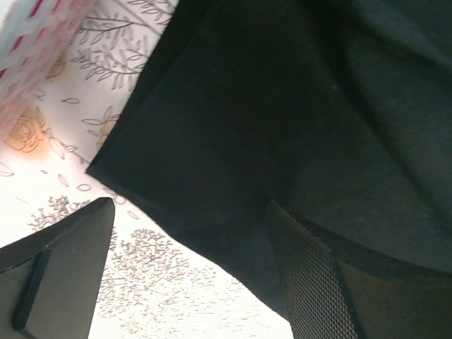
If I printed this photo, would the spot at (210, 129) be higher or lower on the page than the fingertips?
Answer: higher
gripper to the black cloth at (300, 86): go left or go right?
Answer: right
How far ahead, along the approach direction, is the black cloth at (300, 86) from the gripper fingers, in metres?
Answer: 0.028
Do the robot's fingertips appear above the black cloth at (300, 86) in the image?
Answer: no
